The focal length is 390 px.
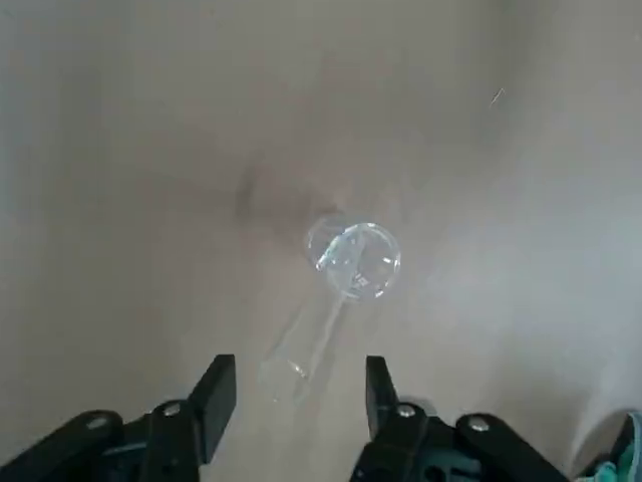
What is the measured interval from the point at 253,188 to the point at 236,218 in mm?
23

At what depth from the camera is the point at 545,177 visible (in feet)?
1.041

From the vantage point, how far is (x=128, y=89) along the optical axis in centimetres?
22.8

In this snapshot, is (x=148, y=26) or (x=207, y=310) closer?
(x=148, y=26)

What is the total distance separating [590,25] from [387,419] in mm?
344

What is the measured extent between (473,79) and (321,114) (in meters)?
0.118

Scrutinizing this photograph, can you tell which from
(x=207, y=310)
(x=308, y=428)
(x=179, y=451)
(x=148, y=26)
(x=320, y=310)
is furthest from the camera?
(x=308, y=428)

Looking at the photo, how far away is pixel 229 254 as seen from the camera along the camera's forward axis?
26.7cm

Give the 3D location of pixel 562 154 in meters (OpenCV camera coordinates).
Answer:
(0.196, -0.076, 0.317)

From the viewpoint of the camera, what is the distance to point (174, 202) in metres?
0.250

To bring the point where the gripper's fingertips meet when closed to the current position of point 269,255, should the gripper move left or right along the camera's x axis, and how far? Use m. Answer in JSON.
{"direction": "left", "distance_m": 0.029}

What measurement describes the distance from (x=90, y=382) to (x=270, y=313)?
12.9 centimetres

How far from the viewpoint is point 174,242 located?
0.256m

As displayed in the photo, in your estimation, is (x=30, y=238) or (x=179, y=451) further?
(x=30, y=238)

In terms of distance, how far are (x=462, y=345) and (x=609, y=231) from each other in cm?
17.1

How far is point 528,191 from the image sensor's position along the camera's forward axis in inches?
12.45

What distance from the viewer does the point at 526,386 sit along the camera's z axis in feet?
1.209

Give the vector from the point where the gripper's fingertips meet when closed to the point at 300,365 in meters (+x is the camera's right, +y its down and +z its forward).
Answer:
(-0.009, 0.041, 0.145)

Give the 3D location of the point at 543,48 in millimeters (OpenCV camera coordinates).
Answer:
(166, -149, 290)

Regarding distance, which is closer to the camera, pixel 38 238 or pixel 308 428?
pixel 38 238

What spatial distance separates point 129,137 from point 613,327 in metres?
0.453

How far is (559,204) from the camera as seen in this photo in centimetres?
32.8

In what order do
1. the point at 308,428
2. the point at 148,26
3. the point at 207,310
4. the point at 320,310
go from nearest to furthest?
the point at 148,26 < the point at 207,310 < the point at 320,310 < the point at 308,428

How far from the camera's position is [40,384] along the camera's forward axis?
254 millimetres

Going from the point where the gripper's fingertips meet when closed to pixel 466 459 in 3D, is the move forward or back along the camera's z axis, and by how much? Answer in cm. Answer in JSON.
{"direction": "back", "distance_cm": 6.2}

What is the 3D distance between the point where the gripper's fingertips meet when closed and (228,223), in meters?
0.137

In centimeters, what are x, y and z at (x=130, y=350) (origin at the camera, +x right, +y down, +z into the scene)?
(-13.1, 7.1, 26.5)
